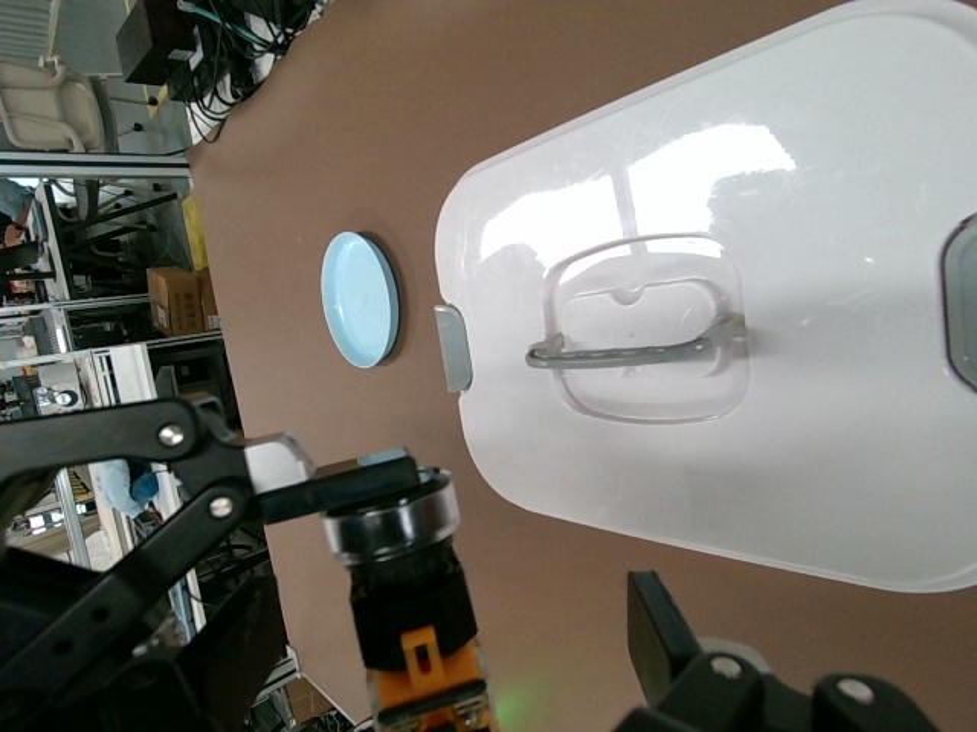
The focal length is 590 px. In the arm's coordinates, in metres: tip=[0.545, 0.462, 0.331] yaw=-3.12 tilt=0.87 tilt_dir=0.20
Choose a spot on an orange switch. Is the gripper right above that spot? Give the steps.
Orange switch: pixel (406, 586)
Where the gripper would land: (453, 583)
Offset right in the image ≈ 0.002 m
Offset up in the image ≈ 0.007 m
Image right, in the arm's axes = (cos(yaw), sin(yaw)) = (cos(-3.12), sin(-3.12)) = (-1.000, -0.022)
Image up, in the arm's axes = (-sin(yaw), cos(yaw)) = (0.022, -1.000)
Move = offset right × image right + offset up × image up = 0.002 × (-1.000, -0.022) + 0.007 × (0.022, -1.000) = (-0.002, -0.007) m
New position = tip + move = (0.545, 0.462) + (-0.002, -0.007) = (0.543, 0.455) m
Distance to move = √((-0.002)² + (-0.007)²) = 0.007 m
Lined up (within 0.02 m)? 0.007 < 0.02, so yes
